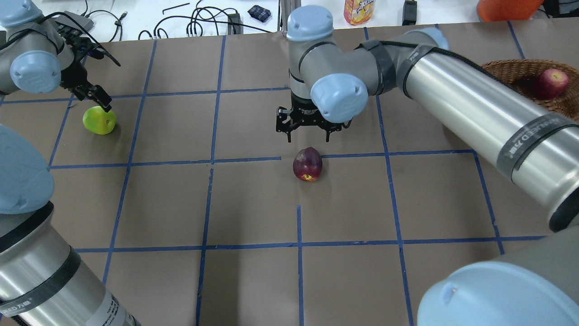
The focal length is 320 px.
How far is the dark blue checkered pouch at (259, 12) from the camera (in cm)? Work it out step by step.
True span ~ 8.8 cm
Endpoints: (249, 7), (269, 18)
Span in the image = sqrt((269 - 249)**2 + (18 - 7)**2) = 23 px
Depth = focal length * true span / span in the image = 320 * 8.8 / 23 = 122.4 cm
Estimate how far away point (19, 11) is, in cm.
60.1
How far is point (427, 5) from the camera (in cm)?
121.1
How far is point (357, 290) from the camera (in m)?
0.738
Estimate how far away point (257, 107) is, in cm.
95.7
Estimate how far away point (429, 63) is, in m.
0.431
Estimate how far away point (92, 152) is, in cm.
93.3
